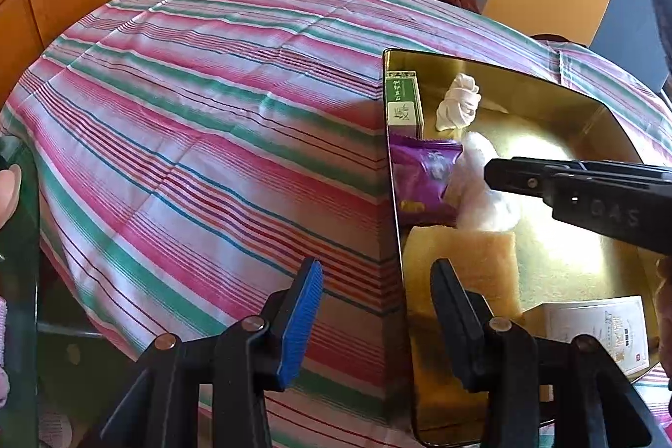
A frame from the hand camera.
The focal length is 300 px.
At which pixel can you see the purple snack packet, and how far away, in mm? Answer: (424,179), 185 millimetres
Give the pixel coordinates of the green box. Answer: (404,99)
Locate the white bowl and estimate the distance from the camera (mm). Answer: I don't see a white bowl.
